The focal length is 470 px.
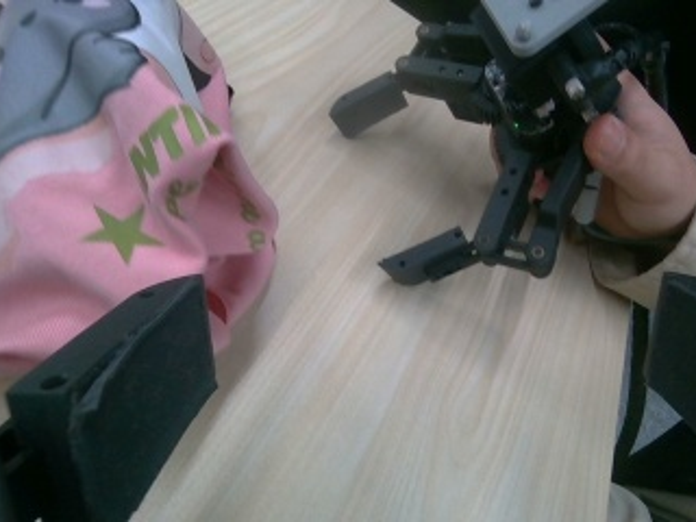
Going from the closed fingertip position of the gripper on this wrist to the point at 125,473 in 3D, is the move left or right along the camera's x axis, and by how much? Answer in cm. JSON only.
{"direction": "left", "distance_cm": 4.9}

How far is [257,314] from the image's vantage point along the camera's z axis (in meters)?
0.196

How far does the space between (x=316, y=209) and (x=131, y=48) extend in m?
0.126

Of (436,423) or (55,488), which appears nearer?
(55,488)

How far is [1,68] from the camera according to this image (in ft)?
0.417

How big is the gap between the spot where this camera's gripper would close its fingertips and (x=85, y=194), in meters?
0.087

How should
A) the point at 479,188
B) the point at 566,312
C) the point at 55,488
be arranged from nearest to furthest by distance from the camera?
1. the point at 55,488
2. the point at 566,312
3. the point at 479,188

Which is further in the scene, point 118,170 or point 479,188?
point 479,188

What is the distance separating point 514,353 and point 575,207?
0.272ft

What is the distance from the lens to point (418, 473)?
18.1 cm

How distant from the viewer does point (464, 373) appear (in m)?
0.212

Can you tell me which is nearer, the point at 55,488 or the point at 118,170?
the point at 55,488

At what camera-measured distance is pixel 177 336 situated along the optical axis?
0.082 metres

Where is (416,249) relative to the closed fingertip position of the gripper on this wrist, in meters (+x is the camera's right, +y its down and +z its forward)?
(0.012, -0.013, 0.091)

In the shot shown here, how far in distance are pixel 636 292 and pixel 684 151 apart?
80 mm

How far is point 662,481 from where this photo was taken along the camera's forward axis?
36.1cm

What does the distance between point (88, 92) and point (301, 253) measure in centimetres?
11.3

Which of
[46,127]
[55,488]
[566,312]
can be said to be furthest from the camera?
[566,312]

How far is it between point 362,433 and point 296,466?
0.092ft

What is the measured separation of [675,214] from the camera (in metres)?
0.219

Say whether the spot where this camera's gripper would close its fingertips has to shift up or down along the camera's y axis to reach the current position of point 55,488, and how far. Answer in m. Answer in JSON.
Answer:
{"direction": "down", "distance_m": 0.021}

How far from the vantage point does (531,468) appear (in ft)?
0.646

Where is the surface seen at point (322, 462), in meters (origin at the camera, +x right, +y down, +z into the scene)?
(-0.009, 0.073, 0.172)

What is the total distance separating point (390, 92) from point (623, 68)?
0.368 ft

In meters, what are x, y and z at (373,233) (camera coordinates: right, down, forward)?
(0.013, -0.014, 0.239)

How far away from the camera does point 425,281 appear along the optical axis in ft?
0.765

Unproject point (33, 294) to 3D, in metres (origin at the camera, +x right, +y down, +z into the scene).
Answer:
(-0.080, 0.009, 0.126)
